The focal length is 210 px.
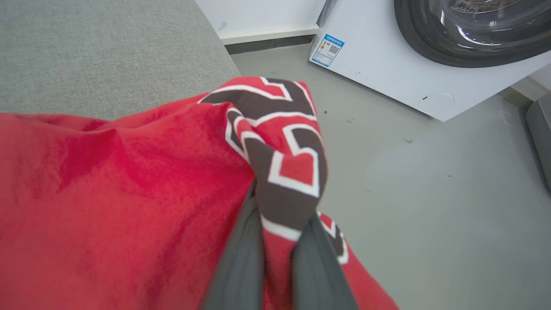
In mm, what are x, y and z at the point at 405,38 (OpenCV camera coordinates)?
(390, -341, 614)

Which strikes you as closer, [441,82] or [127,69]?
[127,69]

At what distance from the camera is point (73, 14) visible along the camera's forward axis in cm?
18.6

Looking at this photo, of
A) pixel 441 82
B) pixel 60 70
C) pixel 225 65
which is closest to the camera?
pixel 60 70

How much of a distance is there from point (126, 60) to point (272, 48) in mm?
662

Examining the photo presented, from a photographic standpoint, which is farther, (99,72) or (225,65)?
(225,65)

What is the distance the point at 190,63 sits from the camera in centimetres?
20.8

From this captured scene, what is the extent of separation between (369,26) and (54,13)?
0.71 meters

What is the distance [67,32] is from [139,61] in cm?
6.6

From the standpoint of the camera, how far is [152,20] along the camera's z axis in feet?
0.71

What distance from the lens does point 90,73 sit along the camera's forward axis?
0.543 ft

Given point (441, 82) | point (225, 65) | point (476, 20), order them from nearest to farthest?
point (225, 65), point (476, 20), point (441, 82)

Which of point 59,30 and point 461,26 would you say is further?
point 461,26

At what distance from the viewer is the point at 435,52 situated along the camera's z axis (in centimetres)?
62.3

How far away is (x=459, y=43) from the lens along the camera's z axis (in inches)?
22.25

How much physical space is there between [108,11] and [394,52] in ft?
2.39

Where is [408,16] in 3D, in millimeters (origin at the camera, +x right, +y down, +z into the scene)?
(372, -379, 568)

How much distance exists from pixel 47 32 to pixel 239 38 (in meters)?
0.59

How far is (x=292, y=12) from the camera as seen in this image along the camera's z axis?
0.70 meters

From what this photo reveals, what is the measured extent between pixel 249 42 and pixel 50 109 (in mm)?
673

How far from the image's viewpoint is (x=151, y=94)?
177 mm

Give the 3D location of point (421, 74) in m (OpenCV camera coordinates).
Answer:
(0.485, -0.260, 0.684)

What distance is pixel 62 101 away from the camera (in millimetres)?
148
